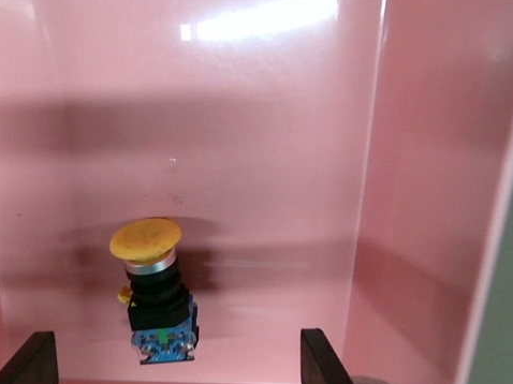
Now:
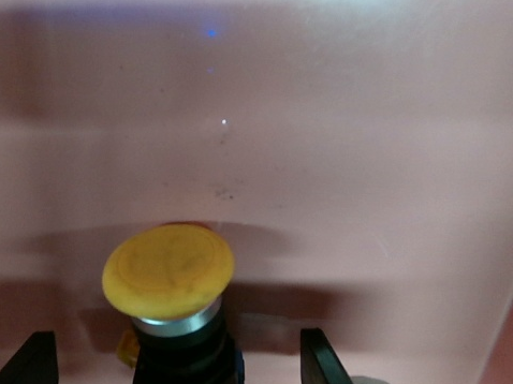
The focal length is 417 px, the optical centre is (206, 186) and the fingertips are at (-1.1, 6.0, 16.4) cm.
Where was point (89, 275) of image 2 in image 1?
[101, 252]
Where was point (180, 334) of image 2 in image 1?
[152, 273]
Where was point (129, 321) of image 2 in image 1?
[124, 272]
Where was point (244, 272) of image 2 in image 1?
[190, 245]
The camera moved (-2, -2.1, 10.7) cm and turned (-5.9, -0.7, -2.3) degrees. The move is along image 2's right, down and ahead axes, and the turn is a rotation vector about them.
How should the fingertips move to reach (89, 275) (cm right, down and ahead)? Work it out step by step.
Same point in image 1: (101, 252)
Lens distortion: small
Corrected for the turn = (101, 252) rotated by (5.9, 0.7, 2.3) degrees = (106, 204)
Disparity in y = 204 - 275 = -71 px
Pixels from centre = 204 - 186 = 18 px
Depth = (focal length * move down - pixels from centre * move ahead) / disparity = (417 * (-2.1) - 18 * 10.7) / (-71) = (-875.7 - 192.6) / (-71) = -1068.3 / (-71) = 15.0 cm
Right of the camera = (x - centre x) * depth / focal length = (89 - 206) * 15.0 / 417 = -4.2 cm
Down from the camera = (y - centre y) * depth / focal length = (275 - 186) * 15.0 / 417 = 3.2 cm
From the fingertips = (right, down, depth) - fingertips = (-4.2, 3.2, 15.0) - (-1.1, 6.0, 16.4) = (-3.1, -2.8, -1.4) cm
Would the fingertips close on that exact spot? no
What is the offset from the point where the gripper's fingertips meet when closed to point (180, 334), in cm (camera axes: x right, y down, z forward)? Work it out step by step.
Same point in image 1: (152, 273)
Lens distortion: small
Corrected for the turn = (152, 273) rotated by (5.9, 0.7, 2.3) degrees = (155, 227)
Disparity in y = 227 - 334 = -107 px
Pixels from centre = 227 - 186 = 41 px
Depth = (focal length * move down - pixels from centre * move ahead) / disparity = (417 * (-2.1) - 41 * 10.7) / (-107) = (-875.7 - 438.7) / (-107) = -1314.4 / (-107) = 12.3 cm
Right of the camera = (x - centre x) * depth / focal length = (180 - 206) * 12.3 / 417 = -0.8 cm
Down from the camera = (y - centre y) * depth / focal length = (334 - 186) * 12.3 / 417 = 4.4 cm
From the fingertips = (right, down, depth) - fingertips = (-0.8, 4.4, 12.3) - (-1.1, 6.0, 16.4) = (0.3, -1.6, -4.1) cm
Would the fingertips close on that exact spot? no
